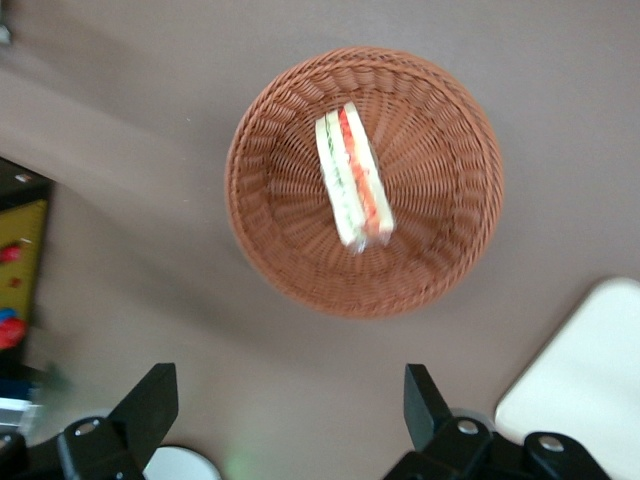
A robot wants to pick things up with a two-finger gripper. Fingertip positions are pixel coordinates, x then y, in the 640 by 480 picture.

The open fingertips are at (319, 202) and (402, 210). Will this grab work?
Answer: Yes

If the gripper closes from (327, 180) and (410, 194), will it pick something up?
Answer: No

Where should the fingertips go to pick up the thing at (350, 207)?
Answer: [[318, 205], [401, 194]]

